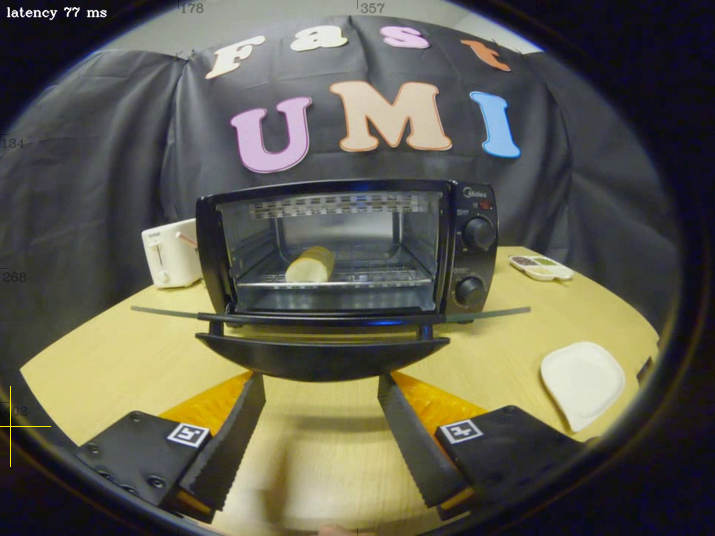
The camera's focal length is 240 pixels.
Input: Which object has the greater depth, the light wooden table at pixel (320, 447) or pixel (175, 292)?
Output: Pixel (175, 292)
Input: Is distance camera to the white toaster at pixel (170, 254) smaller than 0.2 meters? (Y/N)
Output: N
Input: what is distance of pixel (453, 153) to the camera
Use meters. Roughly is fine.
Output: 0.63 meters
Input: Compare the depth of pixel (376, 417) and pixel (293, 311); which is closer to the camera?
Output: Pixel (376, 417)
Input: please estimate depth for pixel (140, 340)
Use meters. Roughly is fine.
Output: 0.25 meters
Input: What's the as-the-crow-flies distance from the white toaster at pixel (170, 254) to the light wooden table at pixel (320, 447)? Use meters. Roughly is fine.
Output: 0.49 meters
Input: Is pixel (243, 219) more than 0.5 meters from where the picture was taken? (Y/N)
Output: N
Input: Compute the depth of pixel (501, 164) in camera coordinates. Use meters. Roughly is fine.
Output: 0.63 meters
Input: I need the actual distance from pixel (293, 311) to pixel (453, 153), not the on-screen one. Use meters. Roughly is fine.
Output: 0.69 meters
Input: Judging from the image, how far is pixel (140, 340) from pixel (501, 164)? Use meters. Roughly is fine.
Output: 1.04 meters
